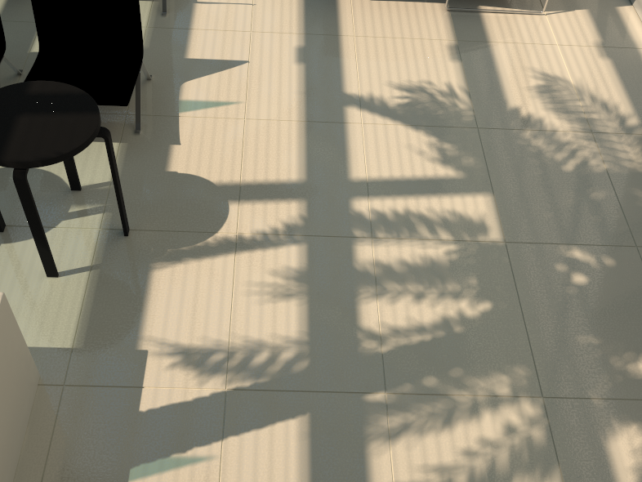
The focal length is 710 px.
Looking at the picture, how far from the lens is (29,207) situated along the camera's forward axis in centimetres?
365

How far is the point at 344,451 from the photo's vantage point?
3.35 meters

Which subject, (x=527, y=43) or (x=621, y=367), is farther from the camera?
(x=527, y=43)

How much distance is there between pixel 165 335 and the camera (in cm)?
377

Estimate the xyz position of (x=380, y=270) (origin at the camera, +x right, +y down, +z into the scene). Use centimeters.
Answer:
(35, 18, 422)

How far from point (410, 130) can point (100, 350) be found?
8.85ft

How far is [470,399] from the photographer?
362 cm

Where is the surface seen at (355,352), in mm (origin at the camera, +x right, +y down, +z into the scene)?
(187, 594, 3781)

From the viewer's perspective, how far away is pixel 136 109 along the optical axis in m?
4.99

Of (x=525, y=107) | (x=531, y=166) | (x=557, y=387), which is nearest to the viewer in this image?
(x=557, y=387)

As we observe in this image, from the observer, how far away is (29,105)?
3821 mm

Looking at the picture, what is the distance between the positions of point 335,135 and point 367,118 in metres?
0.32

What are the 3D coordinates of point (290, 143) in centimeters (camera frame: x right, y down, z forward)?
(-21, -65, 501)

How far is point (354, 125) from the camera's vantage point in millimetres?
5205

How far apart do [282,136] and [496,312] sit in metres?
1.96

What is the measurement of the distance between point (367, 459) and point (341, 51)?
355 centimetres

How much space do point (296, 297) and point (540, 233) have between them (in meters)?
1.62

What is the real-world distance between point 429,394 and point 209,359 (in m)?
1.16

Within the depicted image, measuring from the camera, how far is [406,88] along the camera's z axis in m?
5.56

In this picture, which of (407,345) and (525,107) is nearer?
(407,345)

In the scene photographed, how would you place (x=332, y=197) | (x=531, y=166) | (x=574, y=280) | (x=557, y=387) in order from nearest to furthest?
1. (x=557, y=387)
2. (x=574, y=280)
3. (x=332, y=197)
4. (x=531, y=166)

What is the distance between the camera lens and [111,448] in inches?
129

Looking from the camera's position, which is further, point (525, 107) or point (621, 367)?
point (525, 107)
